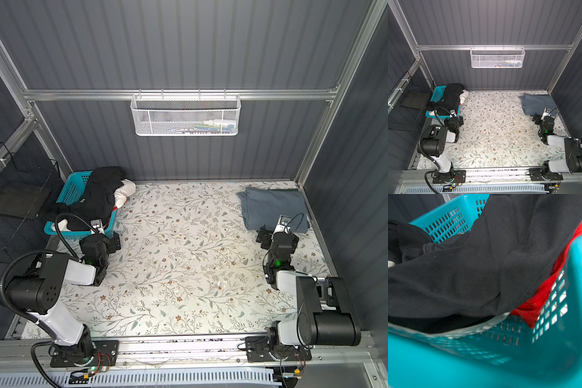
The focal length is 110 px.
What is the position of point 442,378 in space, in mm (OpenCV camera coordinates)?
(-18, 36, 51)

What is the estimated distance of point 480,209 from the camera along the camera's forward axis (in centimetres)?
31.3

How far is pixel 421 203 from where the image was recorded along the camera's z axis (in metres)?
0.307

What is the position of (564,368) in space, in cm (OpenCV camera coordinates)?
(3.8, 3.5, 4.6)

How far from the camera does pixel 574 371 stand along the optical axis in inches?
1.52

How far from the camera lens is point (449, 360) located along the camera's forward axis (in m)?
0.054

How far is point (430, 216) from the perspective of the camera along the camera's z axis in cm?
23.1

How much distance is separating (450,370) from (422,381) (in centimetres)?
1.3

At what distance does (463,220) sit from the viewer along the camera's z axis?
0.309 meters

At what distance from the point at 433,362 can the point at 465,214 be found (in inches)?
13.63

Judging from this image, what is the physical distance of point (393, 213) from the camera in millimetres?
261

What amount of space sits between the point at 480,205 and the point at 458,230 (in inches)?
3.64

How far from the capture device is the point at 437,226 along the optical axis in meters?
0.241

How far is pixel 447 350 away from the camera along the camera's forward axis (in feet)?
0.229

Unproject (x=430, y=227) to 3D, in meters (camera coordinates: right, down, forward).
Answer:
(-0.103, -0.116, 0.232)

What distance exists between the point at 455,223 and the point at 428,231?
84mm
